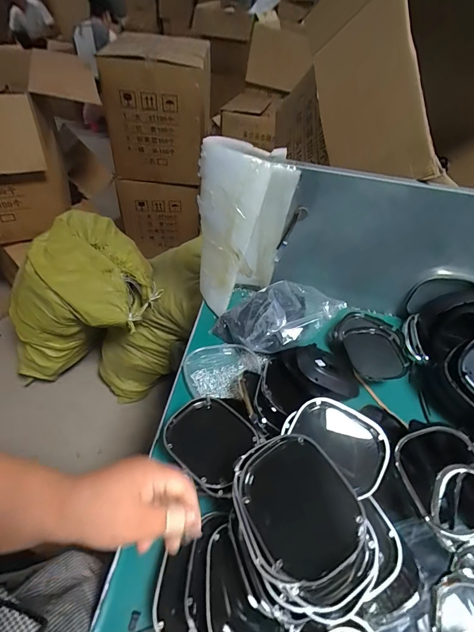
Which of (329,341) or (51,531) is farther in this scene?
(329,341)

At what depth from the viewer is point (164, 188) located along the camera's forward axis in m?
1.747

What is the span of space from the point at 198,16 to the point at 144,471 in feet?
7.929

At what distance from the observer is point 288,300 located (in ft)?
2.289

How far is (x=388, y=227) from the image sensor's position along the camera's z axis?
669mm

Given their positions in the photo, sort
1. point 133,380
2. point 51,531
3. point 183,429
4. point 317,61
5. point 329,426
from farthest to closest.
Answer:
point 133,380 > point 317,61 > point 183,429 > point 329,426 > point 51,531

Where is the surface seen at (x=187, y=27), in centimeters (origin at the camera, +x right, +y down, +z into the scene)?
(-31.1, -181.4, 210.4)

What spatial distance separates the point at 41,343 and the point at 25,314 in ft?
0.482

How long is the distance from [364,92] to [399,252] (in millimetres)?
375

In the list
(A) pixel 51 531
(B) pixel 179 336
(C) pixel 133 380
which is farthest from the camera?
(C) pixel 133 380

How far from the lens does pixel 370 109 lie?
0.795 meters

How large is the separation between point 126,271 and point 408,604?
3.343 ft

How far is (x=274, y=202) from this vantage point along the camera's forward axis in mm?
629

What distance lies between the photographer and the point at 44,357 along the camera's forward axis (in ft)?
4.359

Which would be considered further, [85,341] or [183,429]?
[85,341]

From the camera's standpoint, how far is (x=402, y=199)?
24.26 inches

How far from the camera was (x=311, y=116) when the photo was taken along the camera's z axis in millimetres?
767

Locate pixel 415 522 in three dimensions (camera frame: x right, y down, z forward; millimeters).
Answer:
(276, 318, 519)

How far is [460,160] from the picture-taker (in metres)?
1.040

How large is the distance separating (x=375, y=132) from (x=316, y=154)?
21.6 cm

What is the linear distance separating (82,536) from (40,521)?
3.6 centimetres

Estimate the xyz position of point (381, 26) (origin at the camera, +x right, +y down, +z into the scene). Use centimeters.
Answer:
(26.1, -52.3, 60.2)
